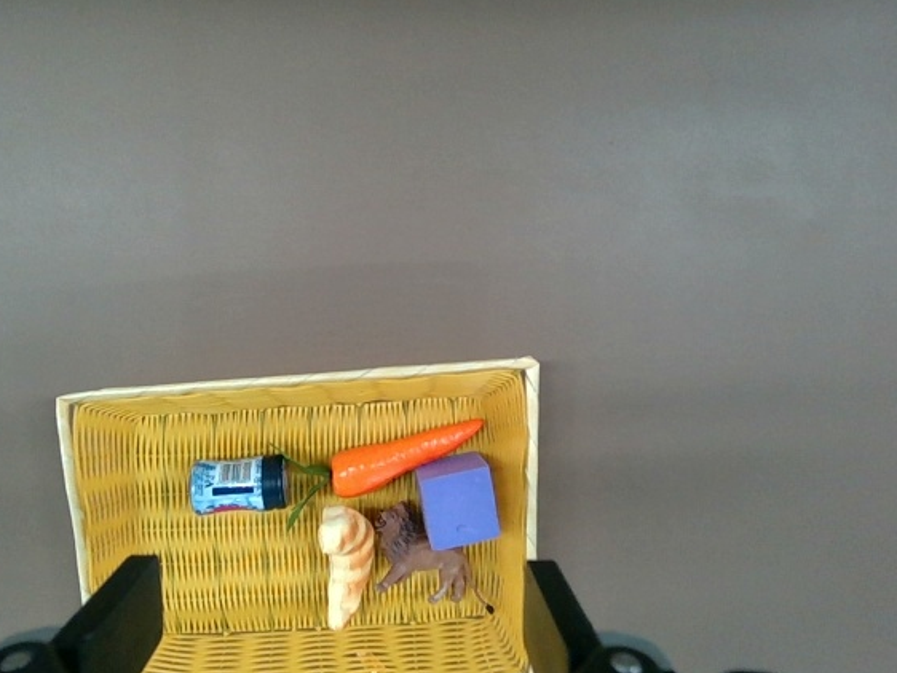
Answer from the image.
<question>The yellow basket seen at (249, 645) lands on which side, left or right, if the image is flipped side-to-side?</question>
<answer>Right</answer>
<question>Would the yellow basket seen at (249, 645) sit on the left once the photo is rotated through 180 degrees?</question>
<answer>No</answer>
